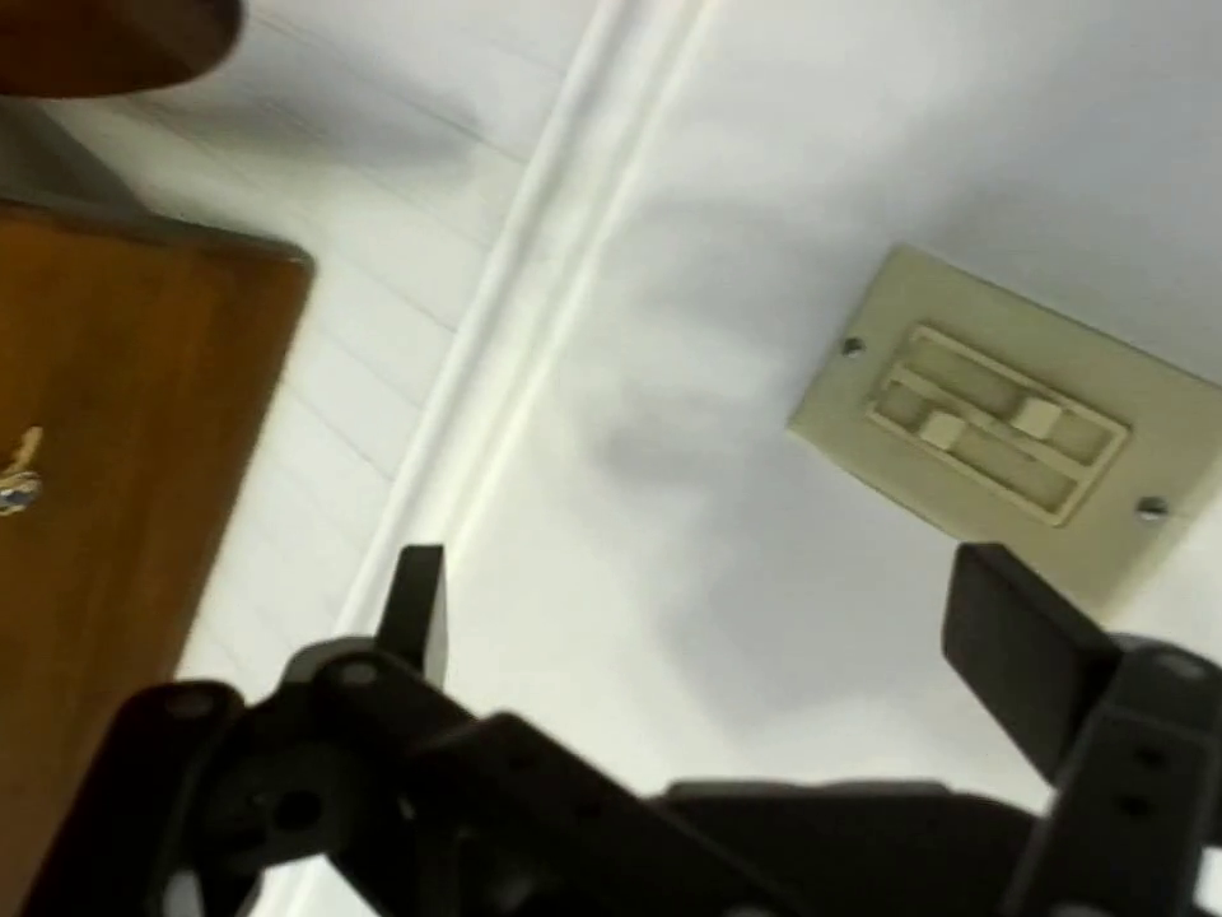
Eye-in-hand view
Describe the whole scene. A black gripper reaches toward a pale wall that has a beige plate with two small sliders on it. To the left, a trim strip runs diagonally beside light paneling, and a brown wooden piece with a small metal key-like fitting stands at the edge. Soft shadows fall across the wall.
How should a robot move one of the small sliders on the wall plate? Push it gently along its slot
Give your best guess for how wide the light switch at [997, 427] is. 2.8 in.
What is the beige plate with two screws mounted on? A white wall
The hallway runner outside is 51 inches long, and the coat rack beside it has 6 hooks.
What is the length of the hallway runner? The hallway runner is 51 inches long.
